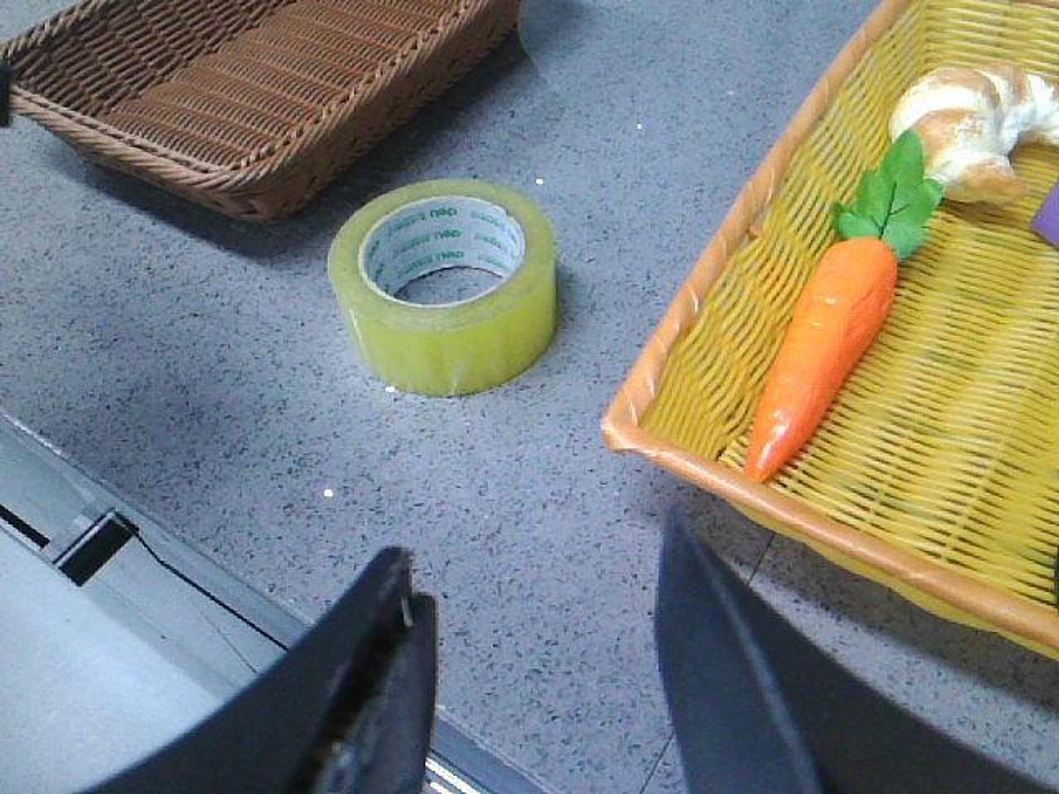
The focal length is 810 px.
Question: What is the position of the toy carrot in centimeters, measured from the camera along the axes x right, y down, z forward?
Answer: (14.4, -3.3, 36.8)

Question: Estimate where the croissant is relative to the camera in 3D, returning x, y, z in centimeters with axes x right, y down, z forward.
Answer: (22.8, -13.5, 42.2)

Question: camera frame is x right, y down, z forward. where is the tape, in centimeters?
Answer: (-2.6, -1.4, 37.7)

